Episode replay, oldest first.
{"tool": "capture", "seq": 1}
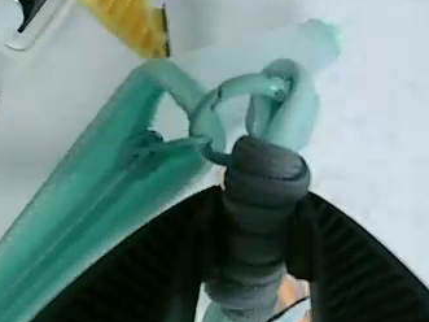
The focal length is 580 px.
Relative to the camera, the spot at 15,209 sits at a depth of 30.8 centimetres.
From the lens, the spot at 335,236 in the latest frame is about 11.4 centimetres away.
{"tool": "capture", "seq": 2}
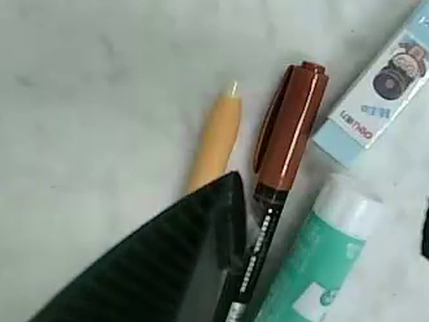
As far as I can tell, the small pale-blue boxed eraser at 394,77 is 18.5 centimetres from the camera.
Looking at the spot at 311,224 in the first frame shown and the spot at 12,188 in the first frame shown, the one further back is the spot at 12,188 in the first frame shown.
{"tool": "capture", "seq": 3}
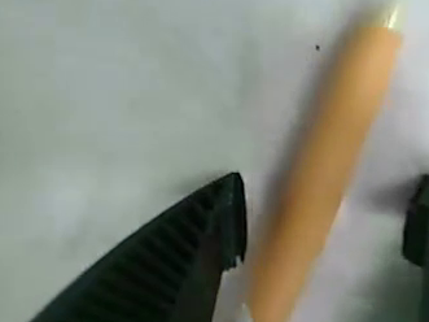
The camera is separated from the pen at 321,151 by 13.0 centimetres.
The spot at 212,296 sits 12.1 centimetres from the camera.
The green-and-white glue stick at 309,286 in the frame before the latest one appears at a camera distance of 19.5 centimetres.
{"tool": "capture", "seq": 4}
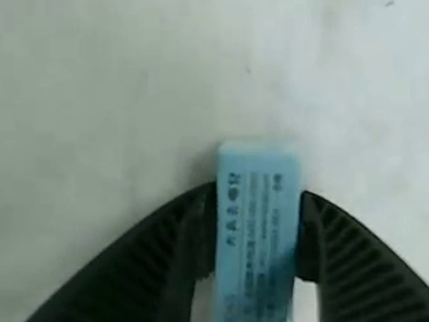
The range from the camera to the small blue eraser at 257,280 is 12.2 centimetres.
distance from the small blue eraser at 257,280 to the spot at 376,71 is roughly 5.1 centimetres
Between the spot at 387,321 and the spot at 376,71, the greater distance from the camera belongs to the spot at 376,71.
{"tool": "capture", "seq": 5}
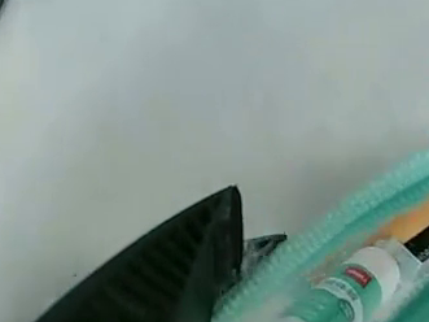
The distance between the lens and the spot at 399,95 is 30.9 centimetres.
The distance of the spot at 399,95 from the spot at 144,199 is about 16.1 centimetres.
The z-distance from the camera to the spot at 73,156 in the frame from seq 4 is 13.6 centimetres.
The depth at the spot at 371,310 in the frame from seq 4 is 9.3 centimetres.
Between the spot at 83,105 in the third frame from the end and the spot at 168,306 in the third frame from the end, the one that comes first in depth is the spot at 168,306 in the third frame from the end.
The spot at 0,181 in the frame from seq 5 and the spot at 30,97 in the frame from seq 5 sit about 5.7 centimetres from each other.
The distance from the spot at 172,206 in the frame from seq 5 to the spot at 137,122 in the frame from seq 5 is 5.9 centimetres.
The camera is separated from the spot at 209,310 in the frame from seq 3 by 11.8 centimetres.
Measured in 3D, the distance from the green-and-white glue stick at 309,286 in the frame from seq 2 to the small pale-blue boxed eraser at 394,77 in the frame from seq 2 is 7.4 centimetres.
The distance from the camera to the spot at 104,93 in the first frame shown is 33.5 centimetres.
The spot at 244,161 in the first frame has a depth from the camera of 11.7 centimetres.
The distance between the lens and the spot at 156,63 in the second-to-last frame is 13.0 centimetres.
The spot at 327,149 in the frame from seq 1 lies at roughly 40.3 centimetres from the camera.
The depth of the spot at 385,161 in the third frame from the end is 13.4 centimetres.
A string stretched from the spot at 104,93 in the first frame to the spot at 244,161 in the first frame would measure 23.2 centimetres.
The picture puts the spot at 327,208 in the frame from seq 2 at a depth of 19.5 centimetres.
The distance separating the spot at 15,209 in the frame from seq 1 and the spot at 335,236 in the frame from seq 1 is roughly 22.9 centimetres.
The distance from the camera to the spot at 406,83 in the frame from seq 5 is 30.8 centimetres.
